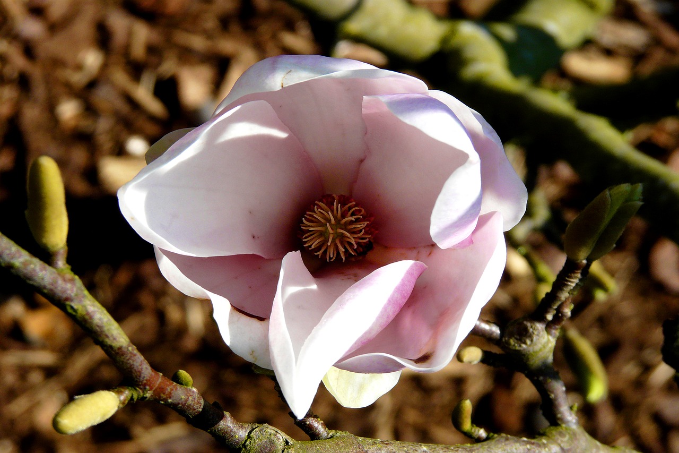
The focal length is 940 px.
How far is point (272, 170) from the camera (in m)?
0.286
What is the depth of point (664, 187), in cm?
31.0
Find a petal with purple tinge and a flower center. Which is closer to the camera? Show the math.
Petal with purple tinge: at (226, 188), depth ≈ 27.5 cm
Flower center: at (337, 228), depth ≈ 30.4 cm
Depths: 27.5 < 30.4
Answer: petal with purple tinge
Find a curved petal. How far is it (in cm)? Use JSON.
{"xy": [322, 107], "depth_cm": 27.7}
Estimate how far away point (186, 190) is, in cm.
26.2
